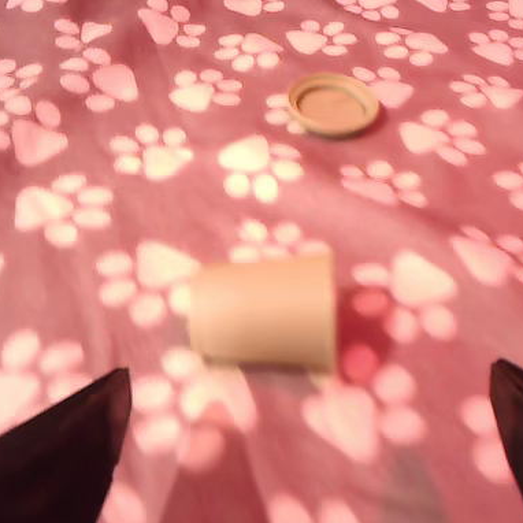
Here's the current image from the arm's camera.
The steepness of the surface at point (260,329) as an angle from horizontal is 64 deg.
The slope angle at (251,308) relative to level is 41 deg.
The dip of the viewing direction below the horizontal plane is 48 deg.
